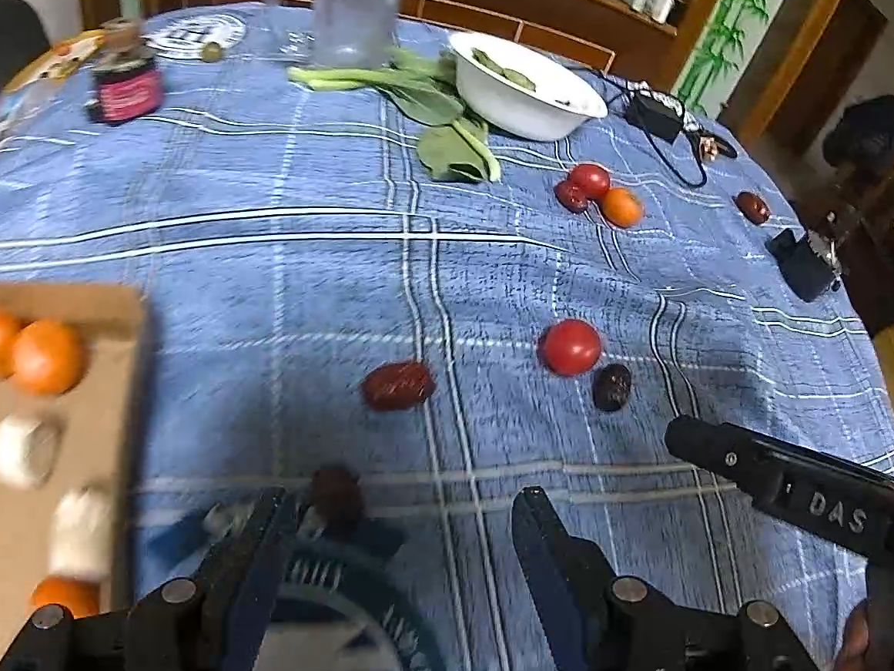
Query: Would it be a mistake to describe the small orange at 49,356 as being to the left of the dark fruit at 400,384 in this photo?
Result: no
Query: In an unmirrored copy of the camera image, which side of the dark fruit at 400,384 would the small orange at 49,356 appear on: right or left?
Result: left
